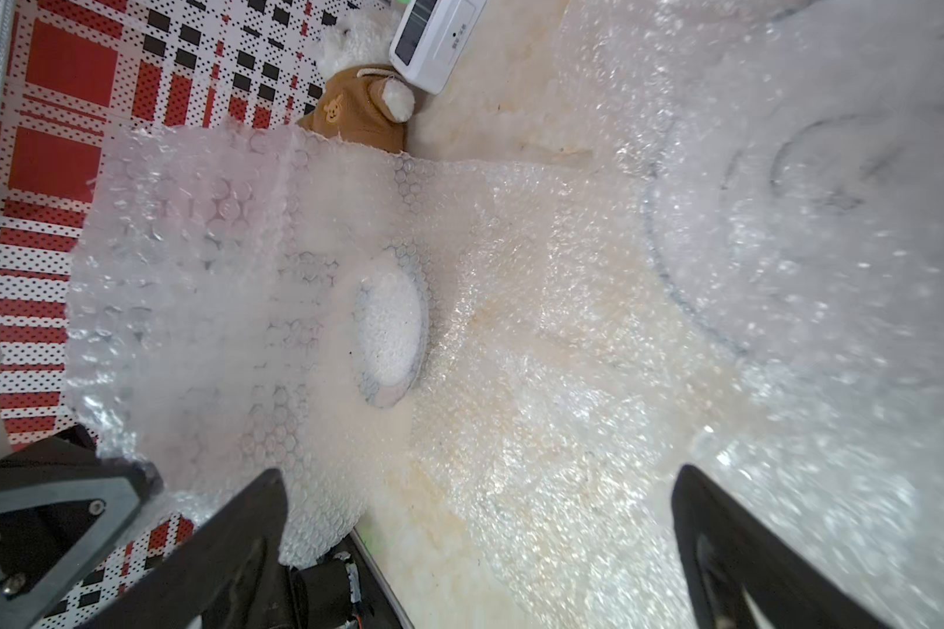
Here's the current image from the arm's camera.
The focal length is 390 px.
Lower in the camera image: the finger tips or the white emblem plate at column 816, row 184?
the finger tips
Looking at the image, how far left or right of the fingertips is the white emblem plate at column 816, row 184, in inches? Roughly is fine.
7 in to the right
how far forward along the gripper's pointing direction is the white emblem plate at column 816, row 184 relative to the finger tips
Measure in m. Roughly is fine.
0.13 m
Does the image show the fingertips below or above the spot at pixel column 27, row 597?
above
